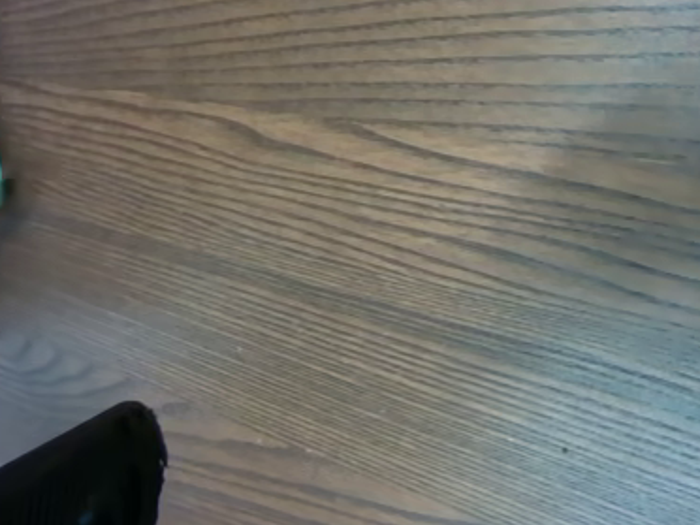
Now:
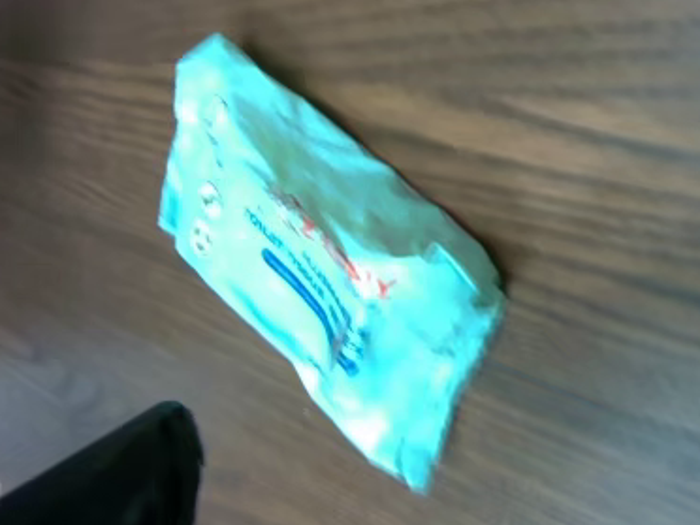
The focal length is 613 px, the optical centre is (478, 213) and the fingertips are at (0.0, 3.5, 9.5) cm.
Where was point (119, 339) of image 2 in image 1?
[75, 307]
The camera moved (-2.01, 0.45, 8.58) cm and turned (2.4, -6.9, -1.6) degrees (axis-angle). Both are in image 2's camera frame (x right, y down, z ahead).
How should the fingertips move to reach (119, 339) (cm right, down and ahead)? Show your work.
Match in image 1: (75, 307)
Lens distortion: small
Corrected for the turn = (75, 307) rotated by (-2.4, 6.9, 1.6) degrees = (169, 317)
Disparity in x = 169 - 119 = 50 px
Pixels from centre = 169 - 478 = -309 px
Depth = (focal length × move right - pixels from centre × move ahead) / disparity = (613 × (-2.01) - (-309) × 8.58) / 50 = (-1232.13 - (-2651.22)) / 50 = 1419.09 / 50 = 28.4 cm
Right of the camera ≈ -16.8 cm
Down from the camera ≈ 5.9 cm
From the fingertips = (right, down, depth) - fingertips = (-16.8, 5.9, 28.4) - (0.0, 3.5, 9.5) = (-16.8, 2.4, 18.9) cm
If I closed now, would that point be between the fingertips? no
